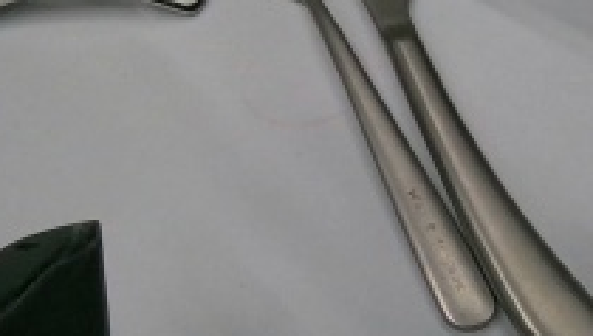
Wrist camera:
Between point (379, 323) and point (142, 210), the one more in the foreground is point (379, 323).
In camera coordinates, the metal fork located at (357, 72) has a depth of 0.186 m.
In the real scene, the metal fork located at (357, 72) and point (66, 80) are separated by 0.097 m, point to point.
The depth of point (49, 156) is 0.188 m.
In this image, the depth of point (334, 272) is roughly 0.147 m.
The distance between the camera and point (60, 74) comes out to 0.211 m.
